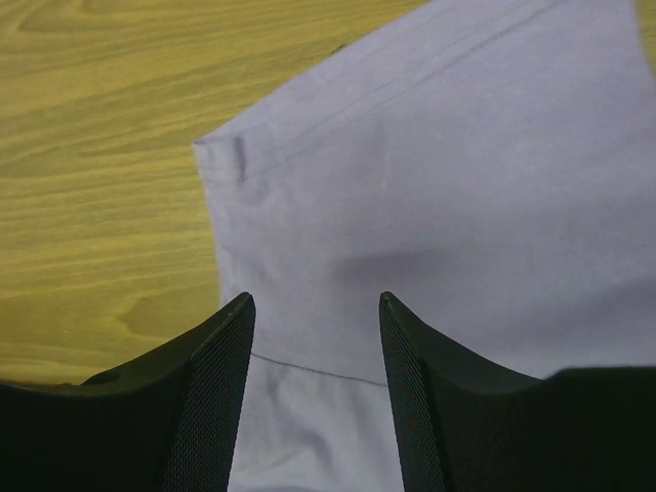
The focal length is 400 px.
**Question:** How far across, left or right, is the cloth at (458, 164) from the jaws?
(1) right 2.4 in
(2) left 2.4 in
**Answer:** (1)

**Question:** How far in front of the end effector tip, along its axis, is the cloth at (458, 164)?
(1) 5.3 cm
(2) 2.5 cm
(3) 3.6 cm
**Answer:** (1)

